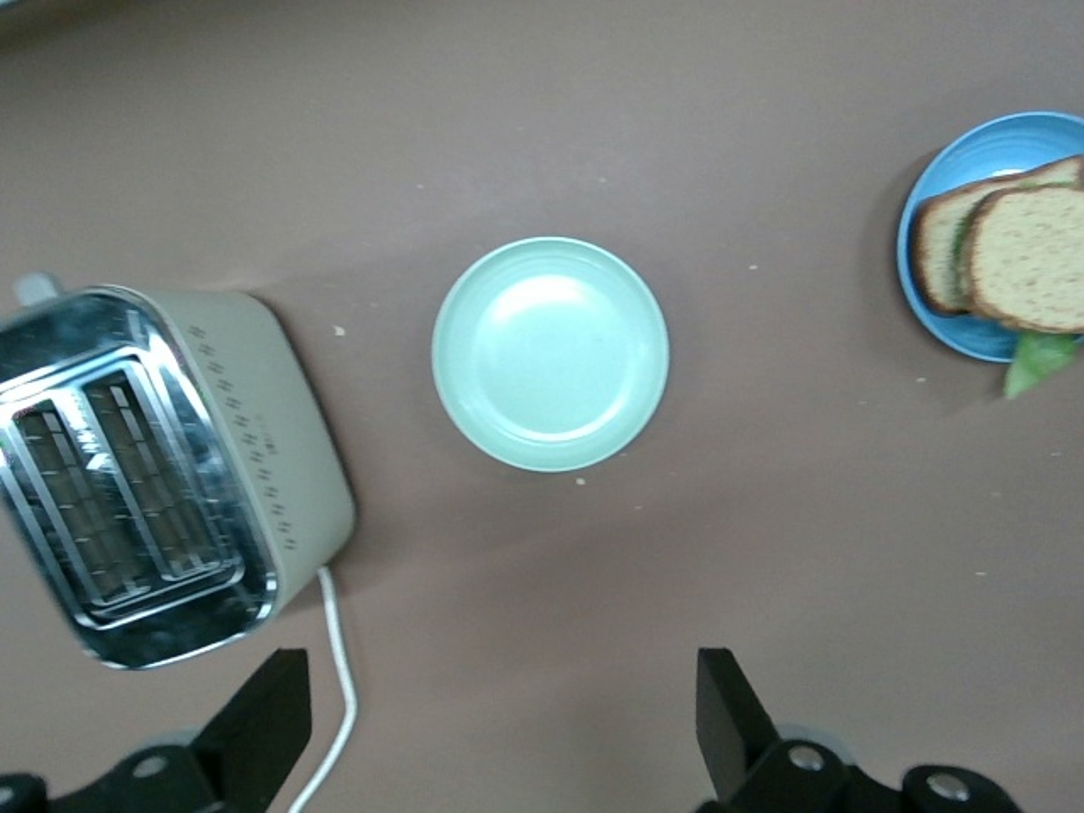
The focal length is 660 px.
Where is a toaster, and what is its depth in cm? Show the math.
Location: (144, 476)
Edges: (90, 289), (240, 638)
Size in pixels = sqrt((240 - 90)^2 + (638 - 289)^2) = 380 px
Physical size: about 24.3 cm
Distance from the camera = focal length * physical size / size in pixels = 660 * 24.3 / 380 = 42.2 cm
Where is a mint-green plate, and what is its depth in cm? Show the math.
Location: (551, 354)
Edges: (432, 354), (669, 354)
Size in pixels = 669 - 432 = 237 px
Physical size: about 20.2 cm
Distance from the camera = focal length * physical size / size in pixels = 660 * 20.2 / 237 = 56.3 cm
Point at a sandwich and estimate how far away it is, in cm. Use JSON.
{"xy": [1017, 254], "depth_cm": 49.4}
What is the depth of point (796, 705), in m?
0.628
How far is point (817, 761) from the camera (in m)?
0.102
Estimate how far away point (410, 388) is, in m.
0.590
